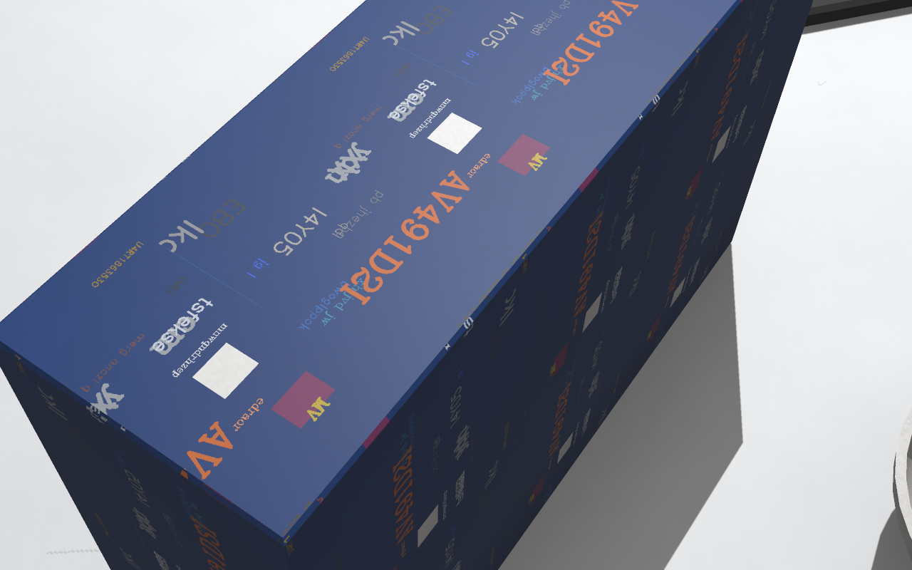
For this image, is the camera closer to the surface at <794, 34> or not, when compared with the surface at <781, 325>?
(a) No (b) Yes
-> b
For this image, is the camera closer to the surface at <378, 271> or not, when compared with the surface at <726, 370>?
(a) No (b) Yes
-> b
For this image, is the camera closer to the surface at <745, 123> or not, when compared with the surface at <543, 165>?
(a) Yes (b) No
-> b
